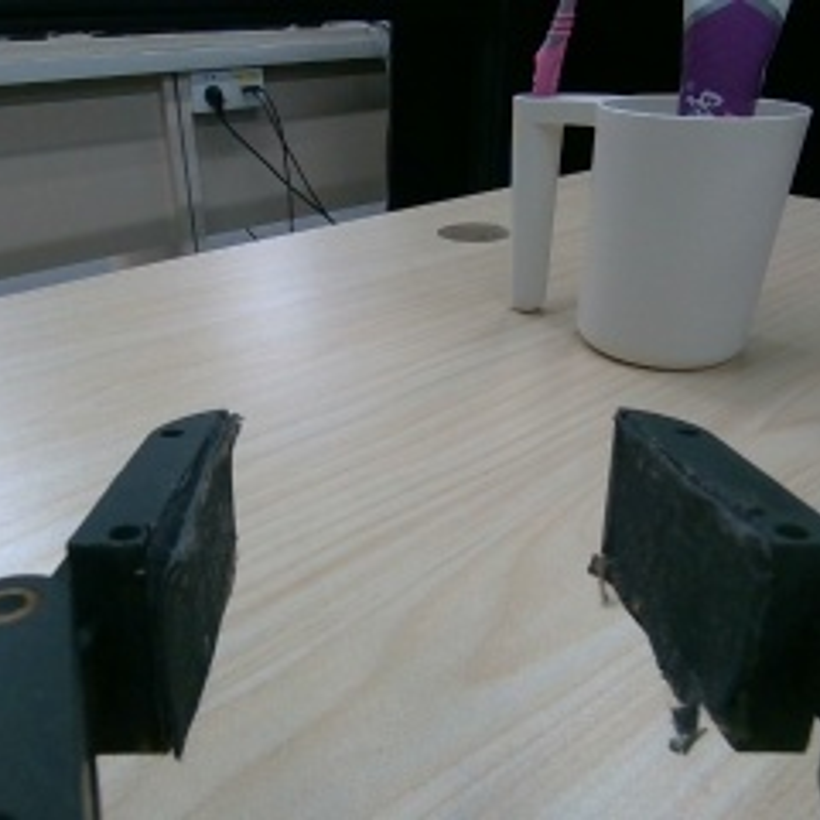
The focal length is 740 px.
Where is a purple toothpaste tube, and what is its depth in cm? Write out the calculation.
Pixel: (726, 73)
Opposite edges: (685, 58), (770, 58)
Size in pixels = 770 - 685 = 85 px
Actual size ≈ 2.9 cm
Depth = focal length · actual size / size in pixels = 740 · 2.9 / 85 = 25.2 cm
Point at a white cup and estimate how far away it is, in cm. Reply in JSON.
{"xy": [691, 172], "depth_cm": 26.0}
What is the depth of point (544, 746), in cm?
15.3
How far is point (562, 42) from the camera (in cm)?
31.0
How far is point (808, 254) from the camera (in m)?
0.435
